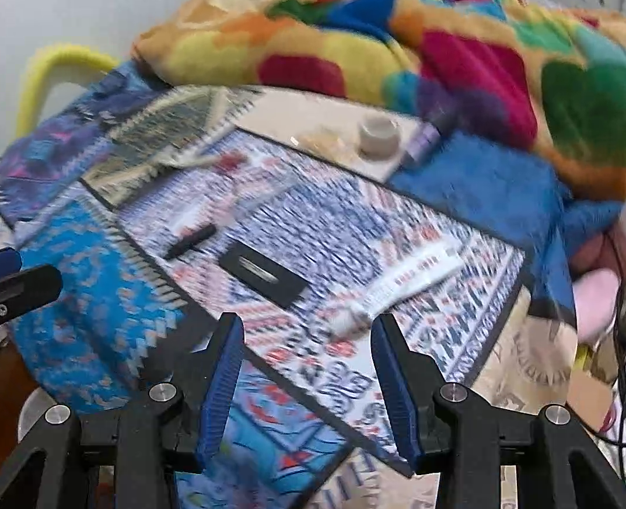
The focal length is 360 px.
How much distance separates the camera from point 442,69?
36.5 cm

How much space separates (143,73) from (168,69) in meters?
0.142

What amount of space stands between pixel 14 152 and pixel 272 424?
59.3 centimetres

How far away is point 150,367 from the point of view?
0.750 ft

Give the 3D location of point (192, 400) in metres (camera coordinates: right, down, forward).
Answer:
(-0.028, 0.034, 0.076)

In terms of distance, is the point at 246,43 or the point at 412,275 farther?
the point at 246,43

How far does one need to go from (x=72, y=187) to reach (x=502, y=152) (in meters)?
0.502

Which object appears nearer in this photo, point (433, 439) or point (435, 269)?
point (433, 439)

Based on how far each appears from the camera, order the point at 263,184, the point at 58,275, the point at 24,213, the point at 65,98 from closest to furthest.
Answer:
the point at 58,275 < the point at 263,184 < the point at 24,213 < the point at 65,98

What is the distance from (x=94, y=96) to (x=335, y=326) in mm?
629

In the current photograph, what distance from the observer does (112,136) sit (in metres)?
0.446

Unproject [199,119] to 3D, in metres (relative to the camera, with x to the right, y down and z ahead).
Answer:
(-0.146, -0.172, 0.423)

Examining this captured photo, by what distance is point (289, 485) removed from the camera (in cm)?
17.2

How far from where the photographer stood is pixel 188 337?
0.235 m

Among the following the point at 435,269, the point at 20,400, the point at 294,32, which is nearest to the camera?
the point at 435,269

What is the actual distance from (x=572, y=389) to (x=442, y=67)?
36.6 centimetres

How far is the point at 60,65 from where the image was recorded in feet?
2.933

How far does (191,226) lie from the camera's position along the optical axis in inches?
11.82

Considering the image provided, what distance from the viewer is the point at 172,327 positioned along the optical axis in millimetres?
241

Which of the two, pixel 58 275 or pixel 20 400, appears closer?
pixel 58 275

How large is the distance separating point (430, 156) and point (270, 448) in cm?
27.0

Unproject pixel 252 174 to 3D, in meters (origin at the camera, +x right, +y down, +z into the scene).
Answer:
(-0.057, -0.075, 0.329)

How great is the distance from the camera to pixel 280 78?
46.1cm
